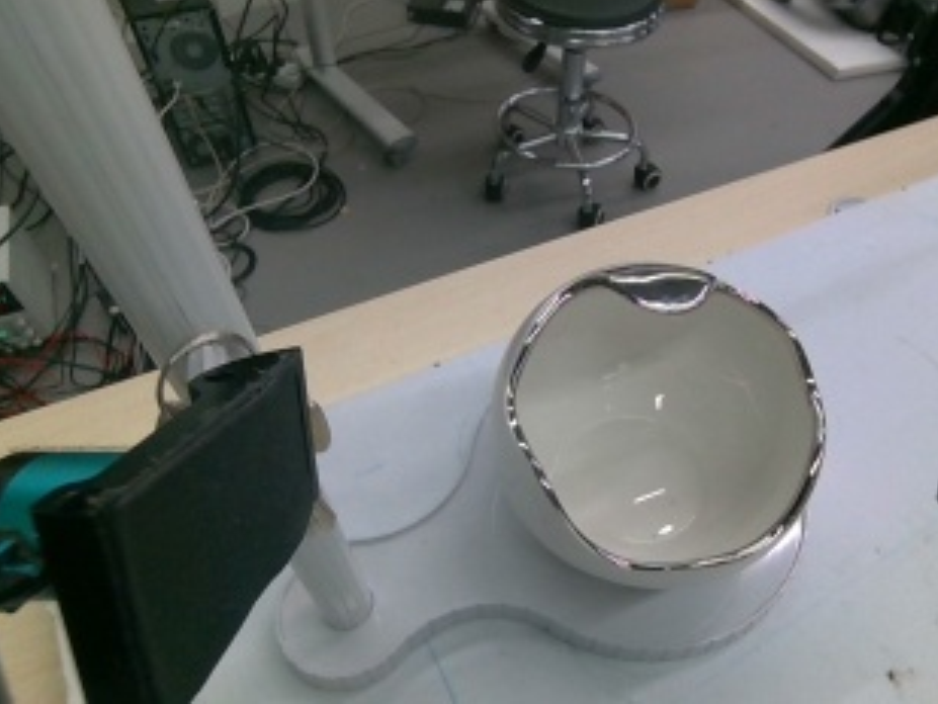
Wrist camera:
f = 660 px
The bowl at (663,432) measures 5.1 inches across.
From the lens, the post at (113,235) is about 4.3 inches away.
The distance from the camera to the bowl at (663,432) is 12.8 inches.
